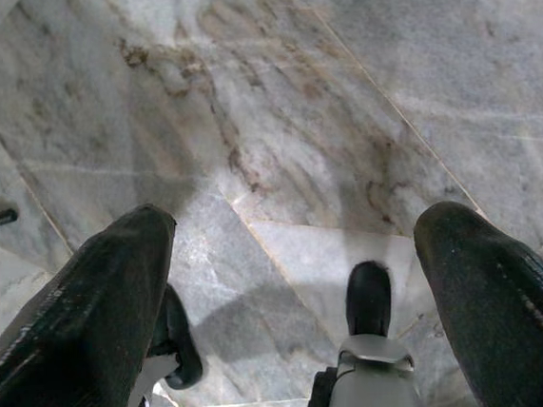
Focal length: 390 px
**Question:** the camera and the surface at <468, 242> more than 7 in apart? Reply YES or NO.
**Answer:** NO

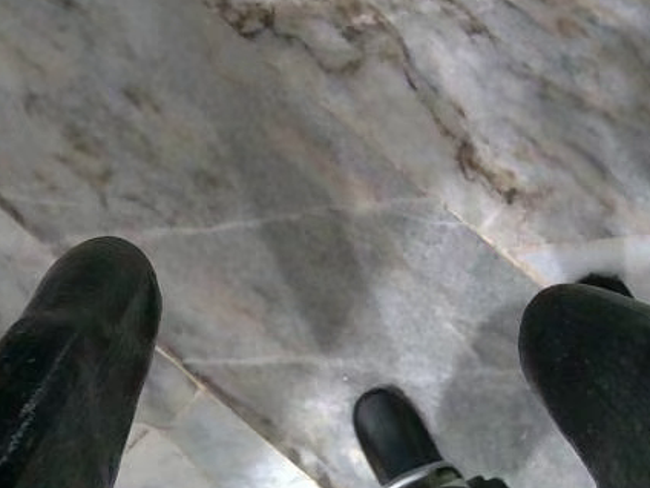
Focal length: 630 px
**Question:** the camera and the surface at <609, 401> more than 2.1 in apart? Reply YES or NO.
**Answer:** YES

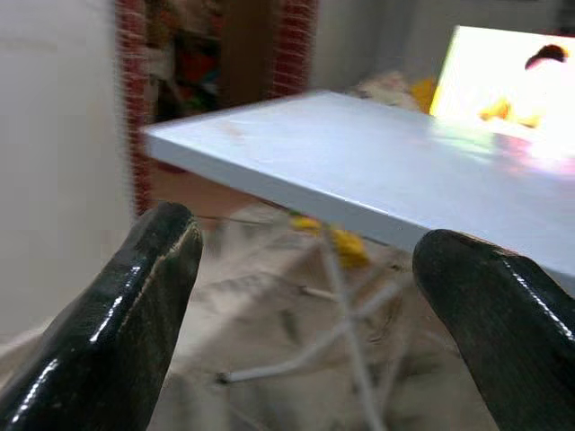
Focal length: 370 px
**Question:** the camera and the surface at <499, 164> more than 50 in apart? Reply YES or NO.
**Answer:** NO

